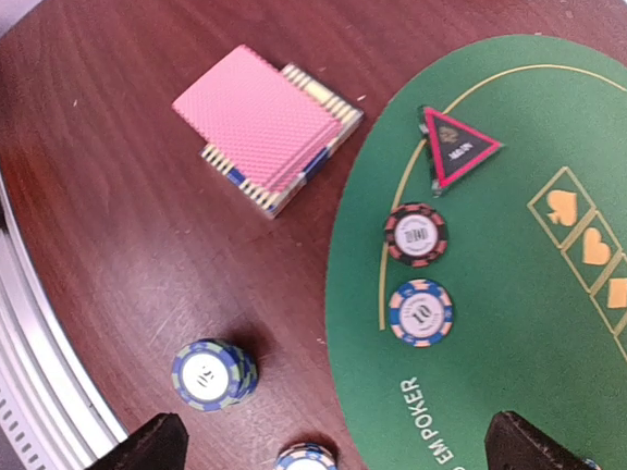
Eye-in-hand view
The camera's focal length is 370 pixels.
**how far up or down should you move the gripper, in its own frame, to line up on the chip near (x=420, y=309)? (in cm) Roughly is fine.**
down 4 centimeters

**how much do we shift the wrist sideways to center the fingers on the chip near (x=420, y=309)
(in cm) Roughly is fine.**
right 5 centimeters

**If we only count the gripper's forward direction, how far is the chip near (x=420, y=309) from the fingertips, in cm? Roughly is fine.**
13 centimeters

